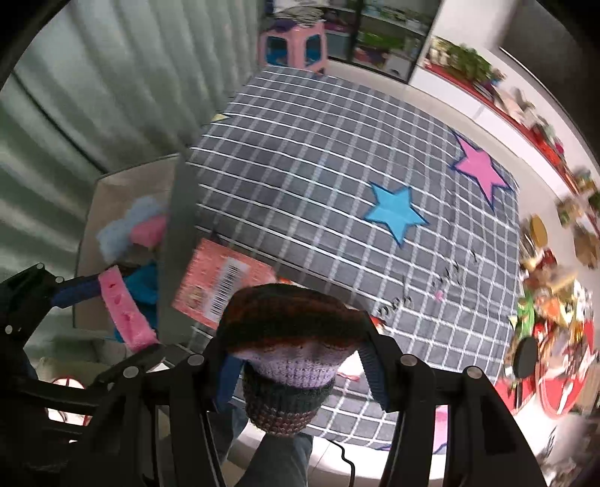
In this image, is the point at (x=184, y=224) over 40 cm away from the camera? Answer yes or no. No
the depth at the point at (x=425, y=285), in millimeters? I'd estimate 378 mm.
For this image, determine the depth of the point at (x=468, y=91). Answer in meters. Looks like 1.001 m.
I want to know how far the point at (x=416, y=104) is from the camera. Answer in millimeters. About 1305 mm.
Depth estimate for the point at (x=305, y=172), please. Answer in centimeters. It's 42.3 cm away.
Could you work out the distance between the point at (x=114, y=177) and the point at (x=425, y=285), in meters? roughly 0.621 m
